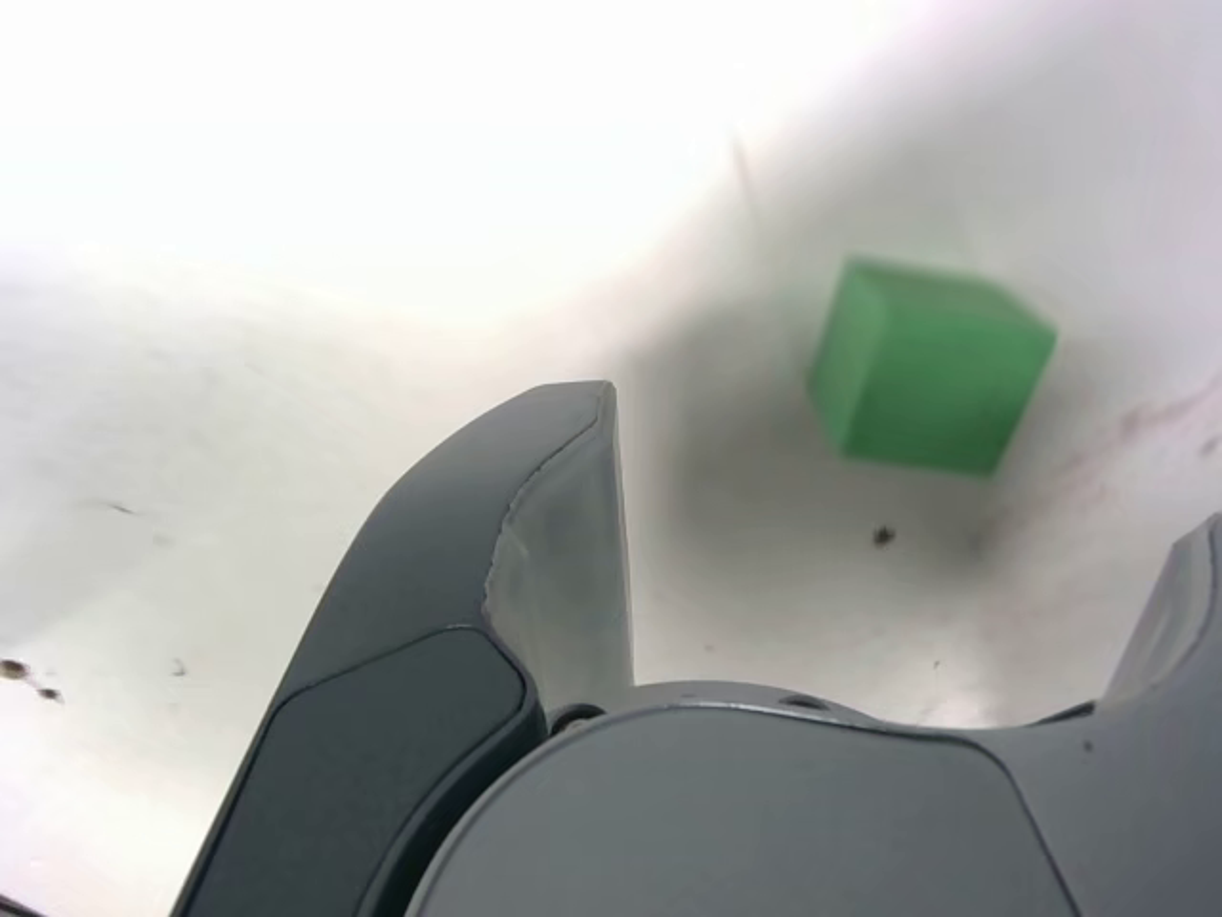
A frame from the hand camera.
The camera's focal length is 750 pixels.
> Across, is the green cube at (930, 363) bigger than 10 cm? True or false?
false
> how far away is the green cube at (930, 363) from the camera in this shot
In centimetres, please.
about 17 cm
